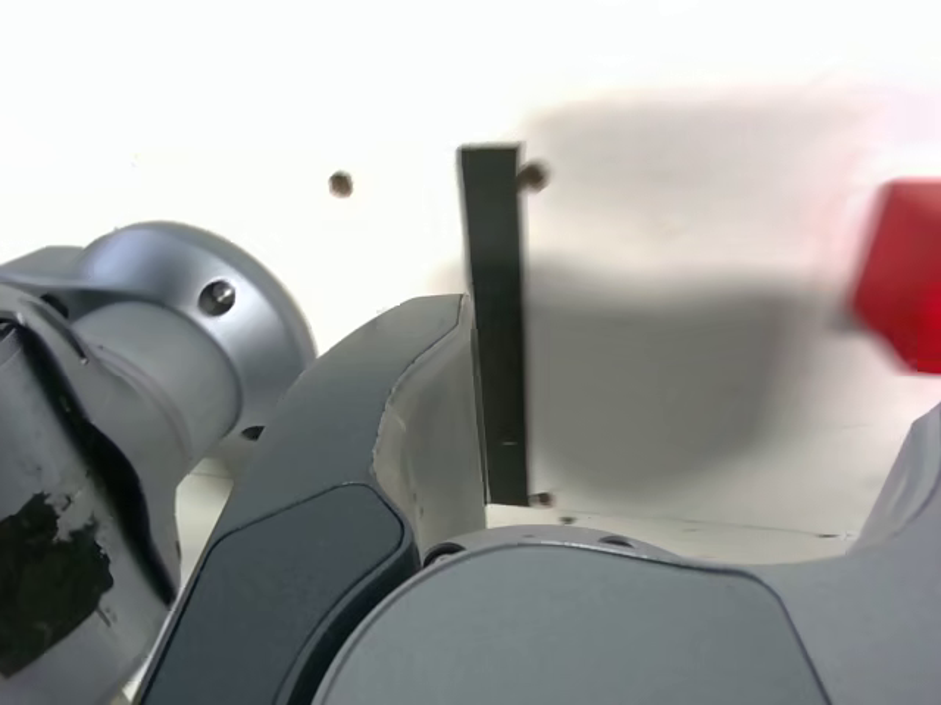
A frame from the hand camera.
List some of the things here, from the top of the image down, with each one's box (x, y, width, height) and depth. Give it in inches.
black rectangular bar: [459, 145, 69, 360]; 7.3 in
red block: [853, 179, 88, 194]; 6.1 in

